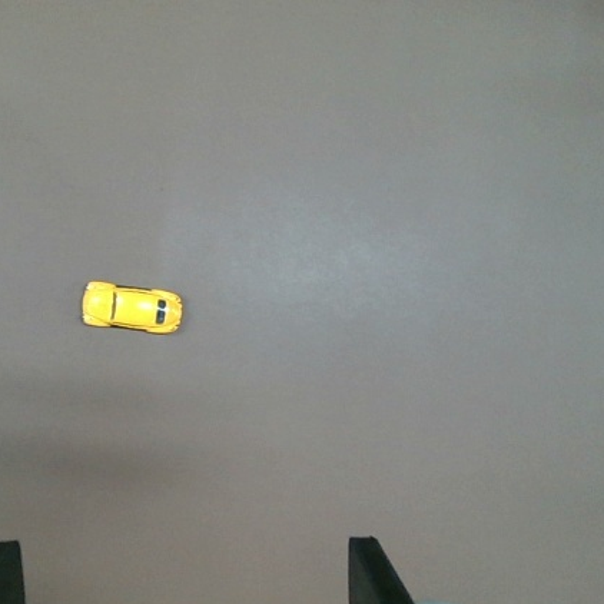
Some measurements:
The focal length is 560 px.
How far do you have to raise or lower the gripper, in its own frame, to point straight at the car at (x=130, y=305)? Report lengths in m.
up: 0.053

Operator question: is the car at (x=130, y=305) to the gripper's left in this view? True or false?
true

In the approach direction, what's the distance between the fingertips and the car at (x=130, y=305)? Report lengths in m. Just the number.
0.415

